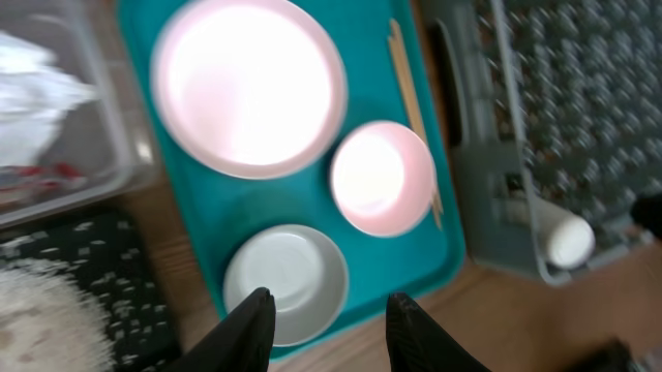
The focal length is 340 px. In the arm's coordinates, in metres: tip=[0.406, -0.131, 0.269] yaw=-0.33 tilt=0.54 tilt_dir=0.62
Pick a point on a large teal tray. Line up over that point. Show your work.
Large teal tray: pixel (231, 207)
Spot straight below the gripper: (245, 211)
Offset right in the picture: about -0.016 m
Offset up in the picture: about 0.005 m
Picture right, in the arm's axes = (cos(yaw), sin(yaw)) = (cos(-0.33), sin(-0.33)) = (0.946, -0.324)
Picture up, in the arm's axes = (-sin(yaw), cos(yaw)) = (0.324, 0.946)
Move = offset right * picture right + offset up * picture up = -0.016 * (0.946, -0.324) + 0.005 * (0.324, 0.946) = (-0.014, 0.010) m
Target = tip + move = (0.406, -0.131) + (-0.014, 0.010) = (0.392, -0.121) m
Length of the move = sqrt((-0.014)^2 + 0.010^2) = 0.017 m
Already lined up (within 0.02 m)? 0.017 < 0.02, so yes
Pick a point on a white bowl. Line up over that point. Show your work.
White bowl: pixel (249, 79)
Spot straight below the gripper: (245, 211)
Offset right in the picture: about 0.003 m
Offset up in the picture: about 0.139 m
Picture right, in the arm's axes = (cos(yaw), sin(yaw)) = (cos(-0.33), sin(-0.33)) = (0.946, -0.324)
Picture up, in the arm's axes = (-sin(yaw), cos(yaw)) = (0.324, 0.946)
Move = offset right * picture right + offset up * picture up = 0.003 * (0.946, -0.324) + 0.139 * (0.324, 0.946) = (0.048, 0.131) m
Target = tip + move = (0.406, -0.131) + (0.048, 0.131) = (0.454, 0.000) m
Length of the move = sqrt(0.048^2 + 0.131^2) = 0.140 m
Already lined up (within 0.02 m)? 0.140 >= 0.02, so no
